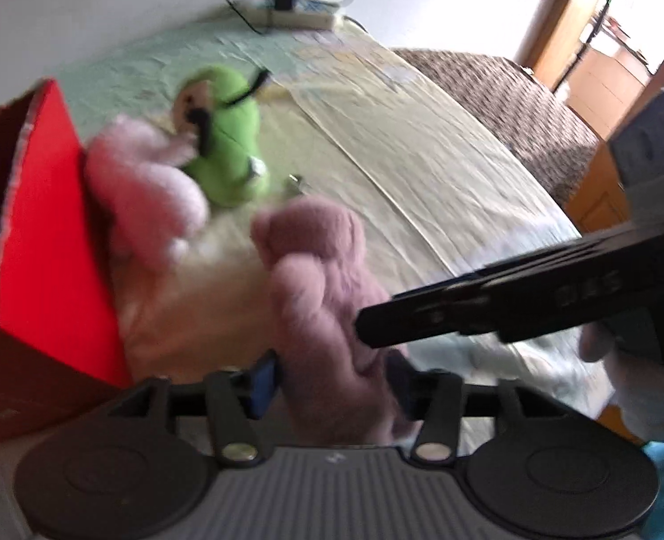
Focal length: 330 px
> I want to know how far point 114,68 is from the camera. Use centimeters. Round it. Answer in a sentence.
The distance from the camera to point 114,68 is 35cm.
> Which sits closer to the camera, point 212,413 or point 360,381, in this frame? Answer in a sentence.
Of point 212,413 and point 360,381, the shallower in depth is point 212,413.
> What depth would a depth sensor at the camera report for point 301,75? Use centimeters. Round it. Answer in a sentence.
The camera is separated from point 301,75 by 36cm.
